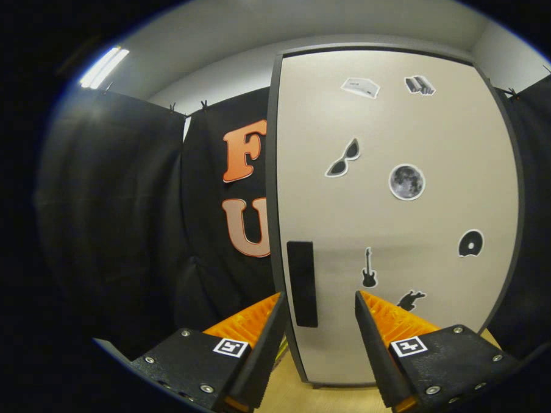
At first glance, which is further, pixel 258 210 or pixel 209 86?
pixel 209 86

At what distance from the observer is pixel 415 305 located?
7.66 inches

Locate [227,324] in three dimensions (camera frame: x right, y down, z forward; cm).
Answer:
(-3.3, 7.7, 9.5)

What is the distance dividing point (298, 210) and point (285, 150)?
0.096 metres

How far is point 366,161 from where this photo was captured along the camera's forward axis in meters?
0.226

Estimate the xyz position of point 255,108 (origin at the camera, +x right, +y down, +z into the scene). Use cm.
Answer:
(-13.0, -57.9, 92.3)

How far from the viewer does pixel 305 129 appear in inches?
10.07

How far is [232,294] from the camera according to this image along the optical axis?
0.961m

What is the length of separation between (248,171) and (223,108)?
20.55 inches

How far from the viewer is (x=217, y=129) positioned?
1.012 metres

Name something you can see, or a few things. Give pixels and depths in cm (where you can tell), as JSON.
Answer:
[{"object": "guitar", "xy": [369, 268], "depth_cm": 22.0}, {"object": "shoe cabinet", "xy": [395, 215], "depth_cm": 21.0}, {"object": "disc", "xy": [470, 243]}, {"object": "moon", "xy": [407, 182], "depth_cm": 20.3}, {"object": "black rectangular handle", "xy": [302, 282]}]

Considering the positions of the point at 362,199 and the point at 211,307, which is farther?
the point at 211,307

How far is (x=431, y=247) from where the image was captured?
0.190 m

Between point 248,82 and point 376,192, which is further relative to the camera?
point 248,82

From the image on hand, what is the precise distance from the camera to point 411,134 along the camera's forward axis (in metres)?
0.200

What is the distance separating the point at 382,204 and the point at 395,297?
0.149 metres

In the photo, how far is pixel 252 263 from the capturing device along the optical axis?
90.1cm

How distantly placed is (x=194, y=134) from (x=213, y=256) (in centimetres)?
81.6
